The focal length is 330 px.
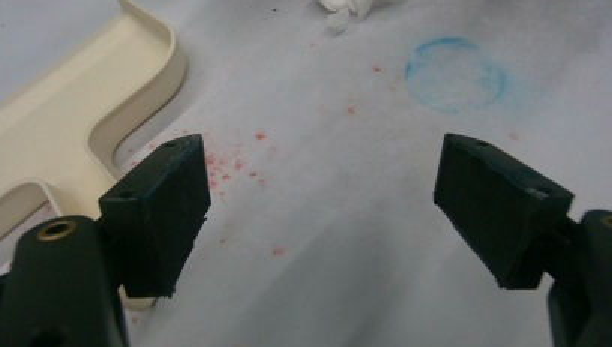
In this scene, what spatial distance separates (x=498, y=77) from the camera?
0.153 metres

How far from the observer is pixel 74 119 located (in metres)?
0.188

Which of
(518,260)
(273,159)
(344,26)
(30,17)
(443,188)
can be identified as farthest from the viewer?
(30,17)

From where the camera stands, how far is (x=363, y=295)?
0.117 meters

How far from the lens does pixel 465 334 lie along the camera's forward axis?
106mm

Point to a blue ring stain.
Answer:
(455, 75)

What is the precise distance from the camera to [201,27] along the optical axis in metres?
0.210

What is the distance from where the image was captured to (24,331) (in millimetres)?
48

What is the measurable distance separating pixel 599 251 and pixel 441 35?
0.466ft

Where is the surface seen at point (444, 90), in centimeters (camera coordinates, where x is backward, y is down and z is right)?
(-15.4, -3.9, 6.6)

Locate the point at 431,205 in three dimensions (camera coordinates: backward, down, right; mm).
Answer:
(-129, 13, 50)

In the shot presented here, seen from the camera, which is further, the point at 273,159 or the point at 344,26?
the point at 344,26

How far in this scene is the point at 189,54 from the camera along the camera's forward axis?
0.653ft

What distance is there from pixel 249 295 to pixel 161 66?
0.122 meters

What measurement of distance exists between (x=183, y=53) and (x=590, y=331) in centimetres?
21.6

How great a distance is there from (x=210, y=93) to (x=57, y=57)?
0.428ft

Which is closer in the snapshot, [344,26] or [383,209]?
[383,209]

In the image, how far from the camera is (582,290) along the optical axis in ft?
0.197
